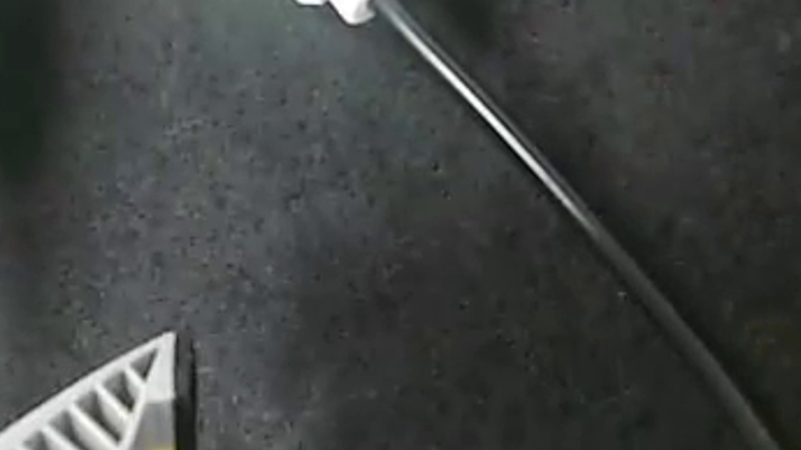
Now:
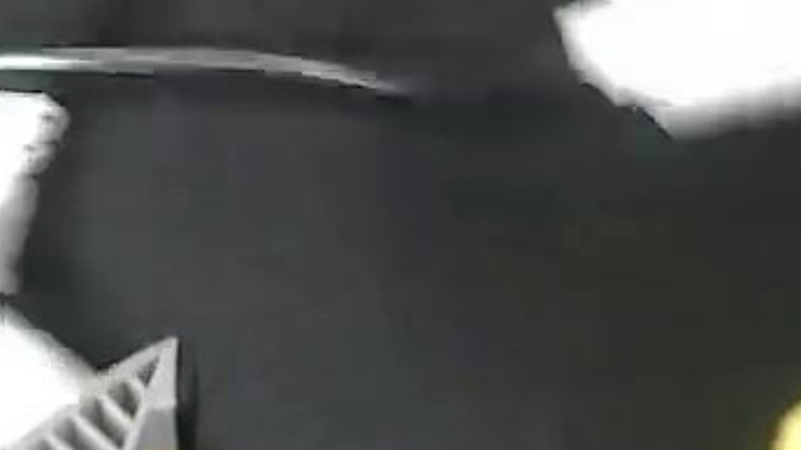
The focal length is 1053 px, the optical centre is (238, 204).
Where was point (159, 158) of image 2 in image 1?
out of view
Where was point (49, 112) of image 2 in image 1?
out of view
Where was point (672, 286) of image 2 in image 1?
out of view
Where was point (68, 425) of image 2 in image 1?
on the gripper
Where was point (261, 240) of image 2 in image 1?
out of view
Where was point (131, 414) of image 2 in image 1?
on the gripper
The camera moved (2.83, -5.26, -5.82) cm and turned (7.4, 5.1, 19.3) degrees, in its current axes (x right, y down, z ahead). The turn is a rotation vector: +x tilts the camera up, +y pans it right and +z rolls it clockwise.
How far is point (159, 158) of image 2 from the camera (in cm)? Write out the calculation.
Same point in image 1: out of view, so can't triangulate
Depth by eye ≈ 19.8 cm
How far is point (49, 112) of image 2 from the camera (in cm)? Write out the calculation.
Same point in image 1: out of view, so can't triangulate
Depth by eye ≈ 20.3 cm
